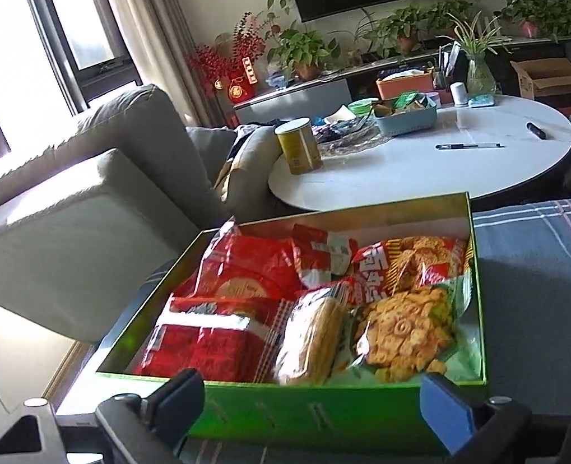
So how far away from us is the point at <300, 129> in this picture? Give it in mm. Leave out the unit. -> 930
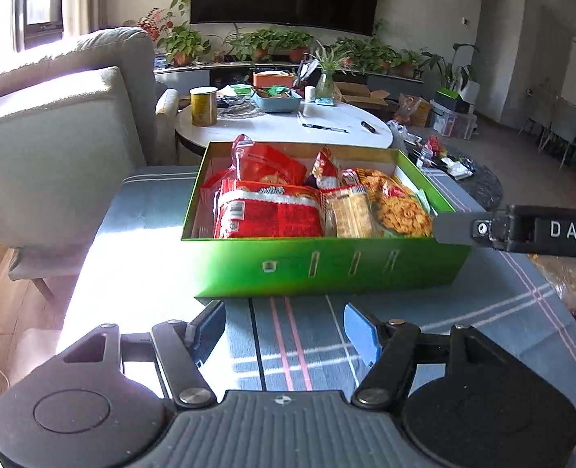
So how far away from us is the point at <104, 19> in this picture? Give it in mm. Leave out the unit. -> 1566
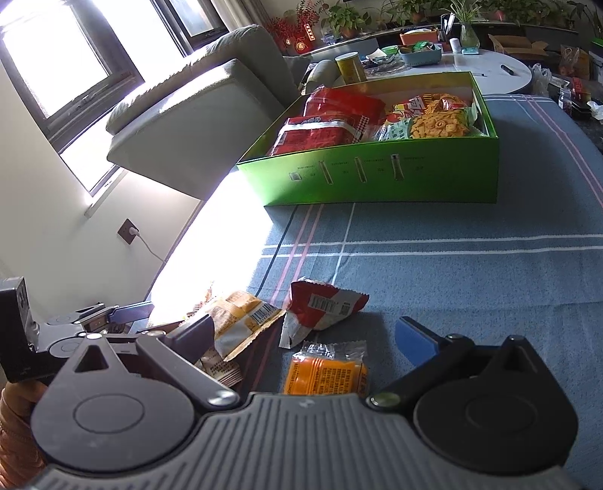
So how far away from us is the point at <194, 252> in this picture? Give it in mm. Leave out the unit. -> 348
